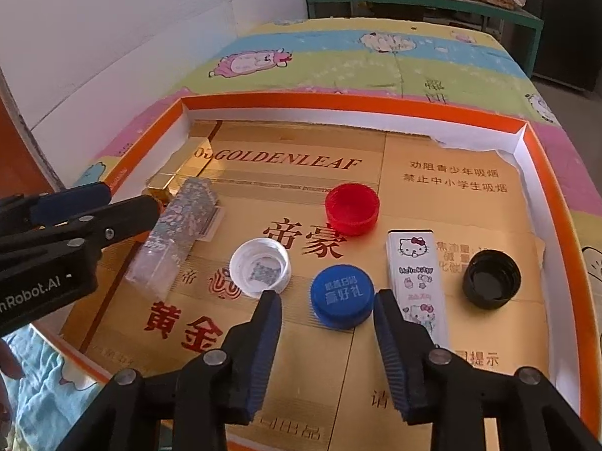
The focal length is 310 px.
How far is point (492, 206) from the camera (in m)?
0.179
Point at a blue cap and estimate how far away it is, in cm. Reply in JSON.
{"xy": [342, 290], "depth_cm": 13.5}
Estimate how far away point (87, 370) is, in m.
0.095
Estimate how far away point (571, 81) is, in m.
1.449
